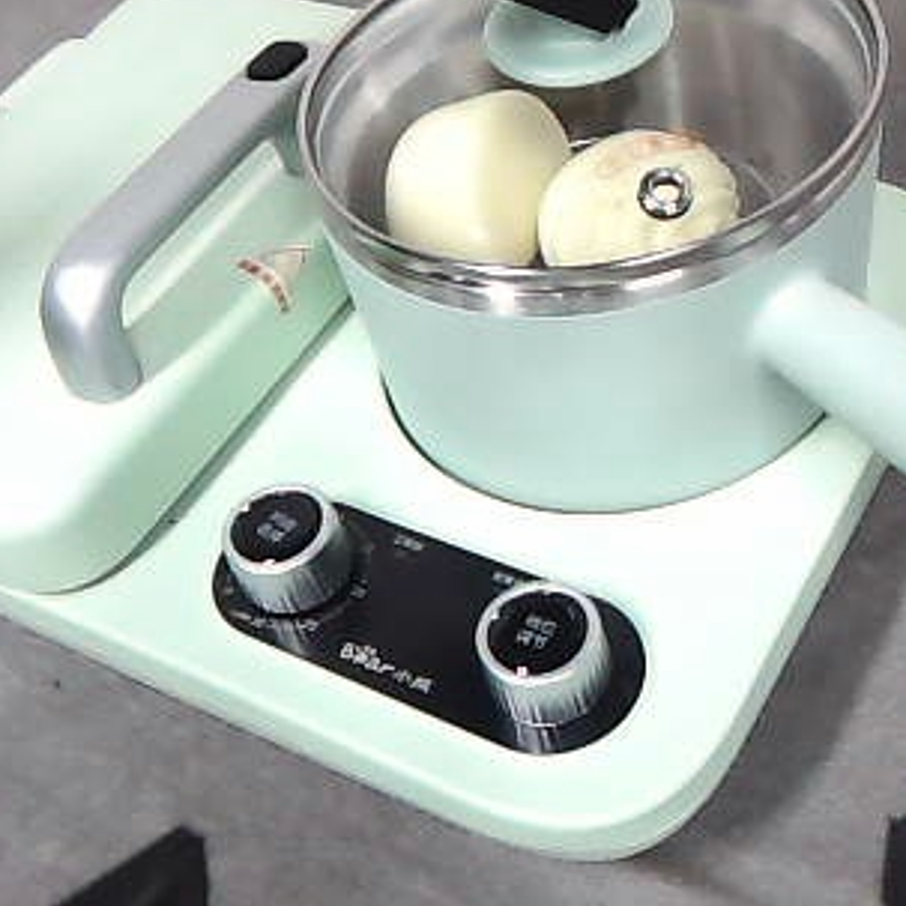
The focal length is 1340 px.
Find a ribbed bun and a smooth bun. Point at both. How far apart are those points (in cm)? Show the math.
Ribbed bun: pixel (626, 204), depth: about 34.5 cm
Smooth bun: pixel (470, 171), depth: about 38.0 cm
Difference in the image plane: about 4.5 cm
Depth difference = 38.0 - 34.5 = 3.5 cm
Straight-line distance = sqrt(difference in the image plane^2 + depth difference^2) = sqrt(4.5^2 + 3.5^2) = 5.7 cm
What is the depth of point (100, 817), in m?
0.413
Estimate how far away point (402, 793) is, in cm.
35.6
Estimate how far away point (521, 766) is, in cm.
33.7
